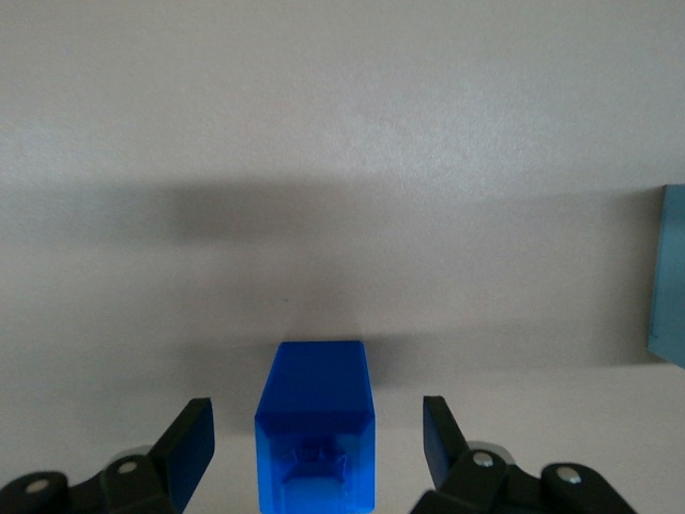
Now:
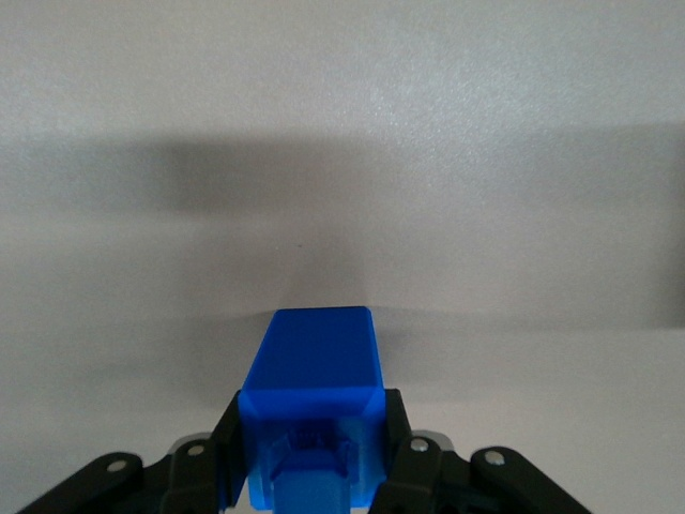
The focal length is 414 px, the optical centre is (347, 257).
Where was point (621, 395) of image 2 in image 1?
[577, 427]
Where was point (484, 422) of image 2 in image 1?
hidden
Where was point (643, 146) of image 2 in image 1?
[574, 209]
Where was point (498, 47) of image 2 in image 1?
[445, 133]
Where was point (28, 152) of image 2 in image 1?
[56, 226]
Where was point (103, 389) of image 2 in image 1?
[111, 429]
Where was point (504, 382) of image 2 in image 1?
[470, 417]
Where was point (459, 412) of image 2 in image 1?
hidden
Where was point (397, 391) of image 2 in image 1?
on the gripper
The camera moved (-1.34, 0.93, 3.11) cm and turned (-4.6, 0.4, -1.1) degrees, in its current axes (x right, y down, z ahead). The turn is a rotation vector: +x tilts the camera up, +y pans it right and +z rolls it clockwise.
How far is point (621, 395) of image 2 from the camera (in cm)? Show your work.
In image 1: (577, 427)
Lens distortion: small
Without the rotation = (577, 427) rotated by (4.6, -0.4, 1.1) degrees = (564, 393)
Parallax in x = 564 - 621 = -57 px
Pixels from centre = 564 - 347 = 217 px
Depth = (focal length × move right - pixels from centre × move ahead) / parallax = (414 × (-1.34) - 217 × 3.11) / (-57) = (-554.76 - 674.87) / (-57) = -1229.63 / (-57) = 21.6 cm
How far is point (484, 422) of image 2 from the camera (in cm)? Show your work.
In image 1: hidden, so can't triangulate
Depth by eye ≈ 21.3 cm
